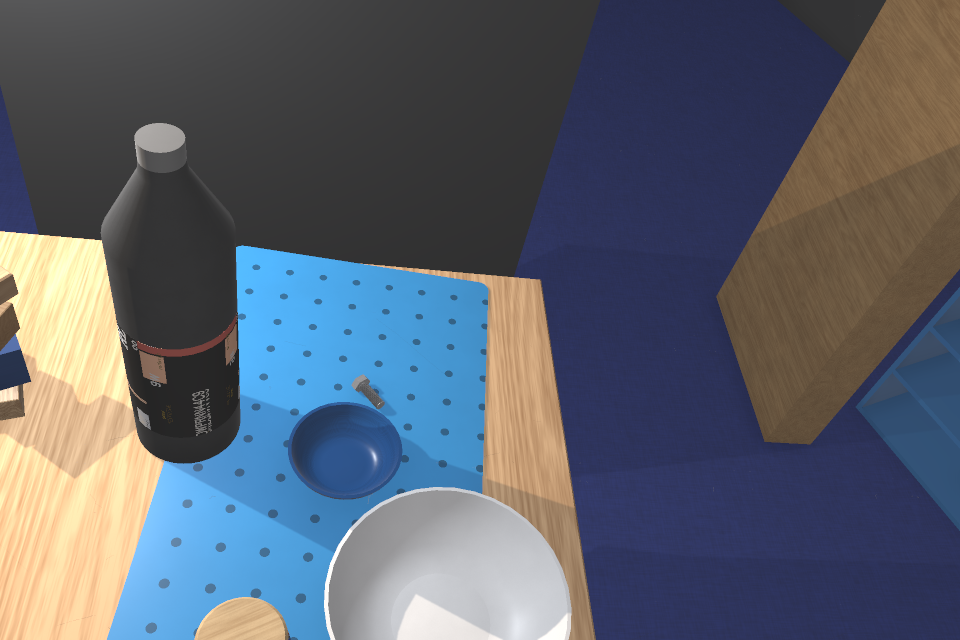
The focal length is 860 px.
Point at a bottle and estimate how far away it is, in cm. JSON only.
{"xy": [175, 301], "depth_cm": 58.7}
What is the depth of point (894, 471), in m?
1.82
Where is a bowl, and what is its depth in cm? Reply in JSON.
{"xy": [344, 450], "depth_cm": 77.1}
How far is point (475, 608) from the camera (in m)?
0.70
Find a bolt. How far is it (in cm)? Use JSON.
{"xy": [367, 391], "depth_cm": 80.9}
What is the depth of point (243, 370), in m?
0.81
